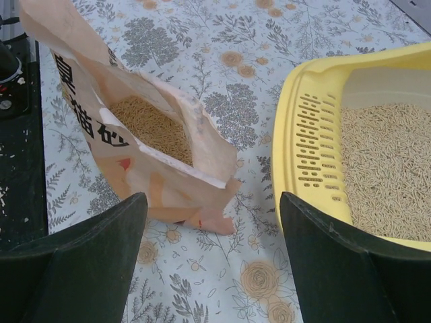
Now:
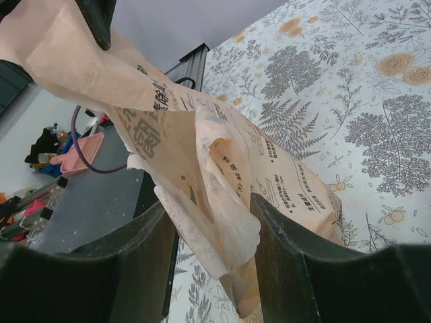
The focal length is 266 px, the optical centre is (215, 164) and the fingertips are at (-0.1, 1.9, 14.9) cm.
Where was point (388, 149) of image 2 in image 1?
[232, 120]
